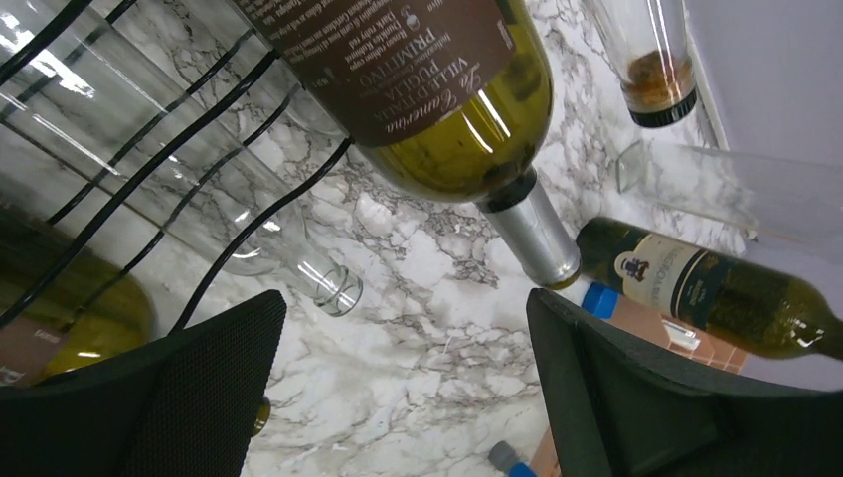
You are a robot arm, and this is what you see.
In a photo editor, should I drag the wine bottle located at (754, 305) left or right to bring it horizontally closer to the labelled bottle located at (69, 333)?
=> left
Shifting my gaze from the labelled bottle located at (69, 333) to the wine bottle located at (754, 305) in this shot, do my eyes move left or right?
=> right
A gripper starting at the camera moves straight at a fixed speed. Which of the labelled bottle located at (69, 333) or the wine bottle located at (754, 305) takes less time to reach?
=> the labelled bottle
